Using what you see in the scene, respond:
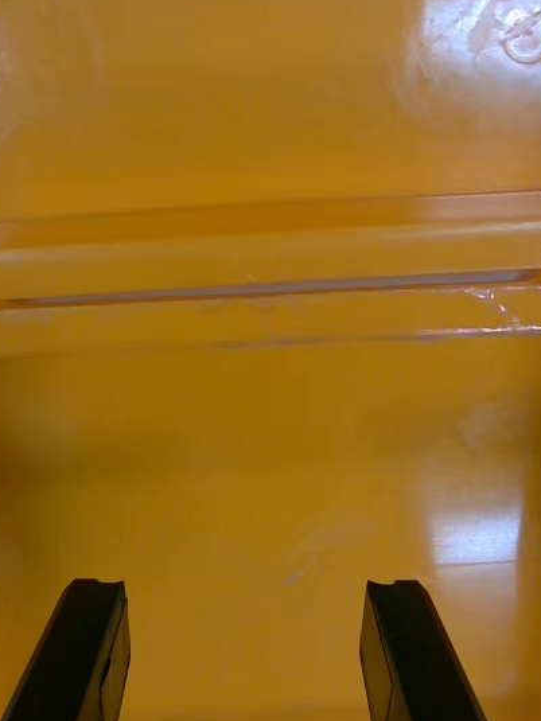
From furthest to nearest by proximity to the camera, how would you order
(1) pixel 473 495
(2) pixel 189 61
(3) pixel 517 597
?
(3) pixel 517 597
(1) pixel 473 495
(2) pixel 189 61

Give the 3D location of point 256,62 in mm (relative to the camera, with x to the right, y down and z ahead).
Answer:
(-5, -111, 193)

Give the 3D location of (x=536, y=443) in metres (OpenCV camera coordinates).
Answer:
(0.123, 0.038, 0.253)

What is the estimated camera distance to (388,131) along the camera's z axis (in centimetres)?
20.4

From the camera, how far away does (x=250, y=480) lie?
0.826 feet

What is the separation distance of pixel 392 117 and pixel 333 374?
0.352 ft

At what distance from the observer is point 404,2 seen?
0.189 m

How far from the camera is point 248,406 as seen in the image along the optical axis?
23.9 centimetres

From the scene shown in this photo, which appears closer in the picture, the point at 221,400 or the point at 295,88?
the point at 295,88

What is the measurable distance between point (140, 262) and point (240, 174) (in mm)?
75

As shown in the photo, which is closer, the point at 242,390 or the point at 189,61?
the point at 189,61

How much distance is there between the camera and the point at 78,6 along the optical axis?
0.600 feet

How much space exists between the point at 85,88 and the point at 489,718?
382 millimetres

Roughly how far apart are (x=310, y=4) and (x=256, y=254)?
106mm

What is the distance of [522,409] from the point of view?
24.6 centimetres

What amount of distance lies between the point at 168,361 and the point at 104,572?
0.388ft

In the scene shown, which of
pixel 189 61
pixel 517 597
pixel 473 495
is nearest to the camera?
pixel 189 61

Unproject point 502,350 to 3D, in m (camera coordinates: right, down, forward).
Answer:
(0.102, -0.005, 0.236)

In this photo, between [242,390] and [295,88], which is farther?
[242,390]

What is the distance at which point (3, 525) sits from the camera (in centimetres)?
25.3

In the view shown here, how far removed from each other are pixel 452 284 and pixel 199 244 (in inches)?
3.00

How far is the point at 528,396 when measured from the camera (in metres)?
0.244

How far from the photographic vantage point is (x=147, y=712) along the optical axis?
29.7 cm
